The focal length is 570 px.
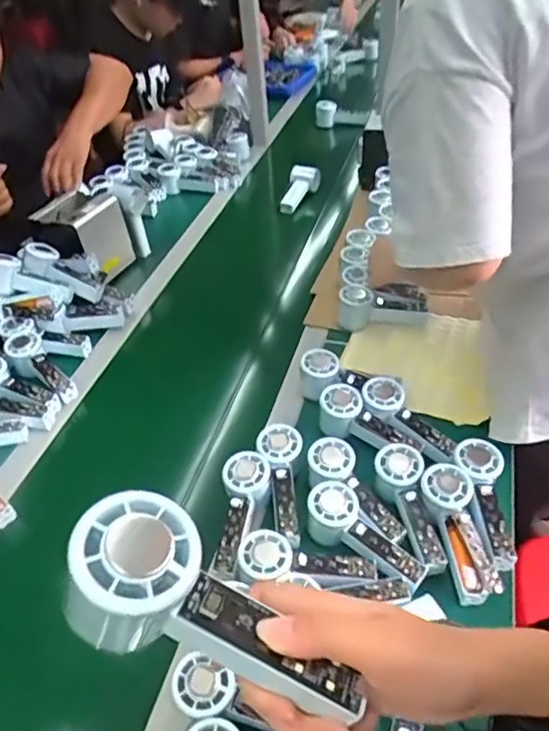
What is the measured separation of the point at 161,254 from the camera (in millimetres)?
1384

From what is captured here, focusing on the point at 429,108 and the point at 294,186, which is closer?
the point at 429,108

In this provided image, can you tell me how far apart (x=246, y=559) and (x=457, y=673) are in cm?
37.3

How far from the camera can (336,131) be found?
155.1cm

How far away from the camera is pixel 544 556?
89.9 cm

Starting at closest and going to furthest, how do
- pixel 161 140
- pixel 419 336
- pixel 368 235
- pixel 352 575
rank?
pixel 352 575 → pixel 419 336 → pixel 368 235 → pixel 161 140

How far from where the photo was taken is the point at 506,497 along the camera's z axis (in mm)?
669

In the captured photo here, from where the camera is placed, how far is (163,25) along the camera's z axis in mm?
1613

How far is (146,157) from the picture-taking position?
4.614 feet

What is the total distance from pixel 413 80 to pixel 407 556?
503mm

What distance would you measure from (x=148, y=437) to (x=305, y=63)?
1.216 m

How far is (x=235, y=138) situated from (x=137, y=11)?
1.674 ft

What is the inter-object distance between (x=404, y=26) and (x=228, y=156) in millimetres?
901

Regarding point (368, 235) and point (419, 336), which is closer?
point (419, 336)

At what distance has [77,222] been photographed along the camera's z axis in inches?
40.49

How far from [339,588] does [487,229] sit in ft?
1.322

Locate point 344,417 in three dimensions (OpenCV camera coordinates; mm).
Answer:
(93, 69, 761)

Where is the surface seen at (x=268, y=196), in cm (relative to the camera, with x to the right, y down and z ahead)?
(-1.7, -45.0, 152.7)

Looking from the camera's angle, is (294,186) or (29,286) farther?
(294,186)

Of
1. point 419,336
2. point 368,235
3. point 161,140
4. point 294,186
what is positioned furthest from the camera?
point 161,140

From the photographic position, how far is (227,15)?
1.923 meters

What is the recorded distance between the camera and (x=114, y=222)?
1106mm

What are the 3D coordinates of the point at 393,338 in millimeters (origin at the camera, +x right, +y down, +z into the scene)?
(192, -43, 926)
